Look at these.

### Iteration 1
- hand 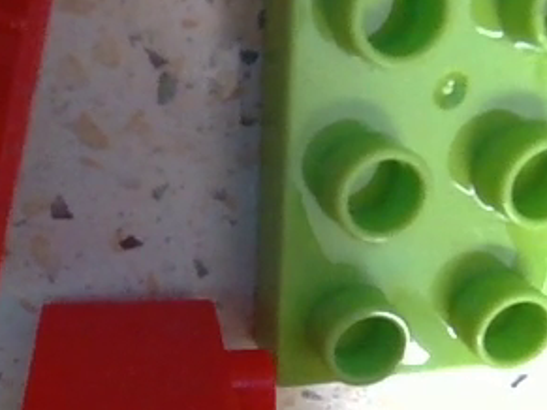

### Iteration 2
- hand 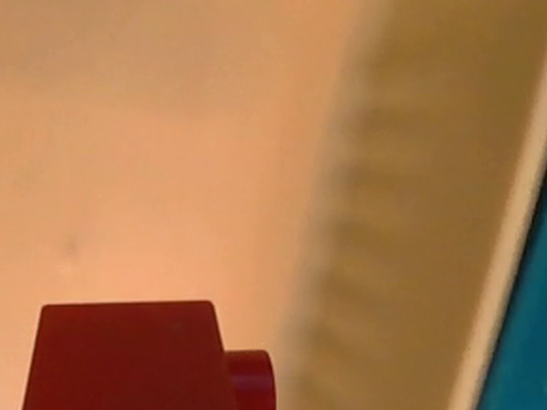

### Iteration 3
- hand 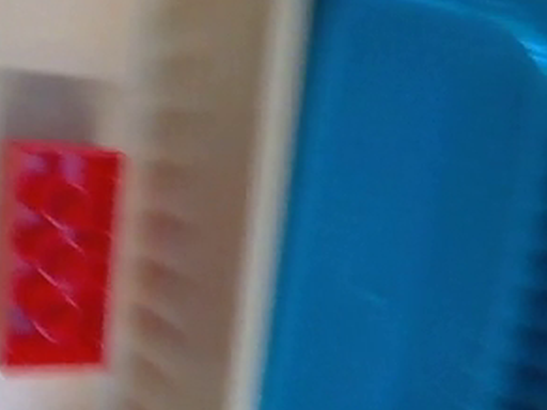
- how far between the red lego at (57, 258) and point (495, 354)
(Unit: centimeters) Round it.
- about 20 cm
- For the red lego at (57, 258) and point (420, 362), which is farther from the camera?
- point (420, 362)
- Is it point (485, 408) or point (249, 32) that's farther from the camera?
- point (485, 408)
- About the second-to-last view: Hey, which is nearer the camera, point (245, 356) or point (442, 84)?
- point (245, 356)
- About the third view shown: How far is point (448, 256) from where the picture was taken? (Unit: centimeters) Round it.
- about 30 cm
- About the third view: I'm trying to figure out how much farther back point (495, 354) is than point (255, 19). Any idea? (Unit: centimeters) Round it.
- about 13 cm
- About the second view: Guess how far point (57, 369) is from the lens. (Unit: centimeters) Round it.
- about 7 cm
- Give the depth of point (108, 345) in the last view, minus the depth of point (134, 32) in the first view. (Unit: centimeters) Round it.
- 16 cm
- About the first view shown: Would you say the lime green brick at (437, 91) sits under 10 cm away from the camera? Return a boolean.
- true
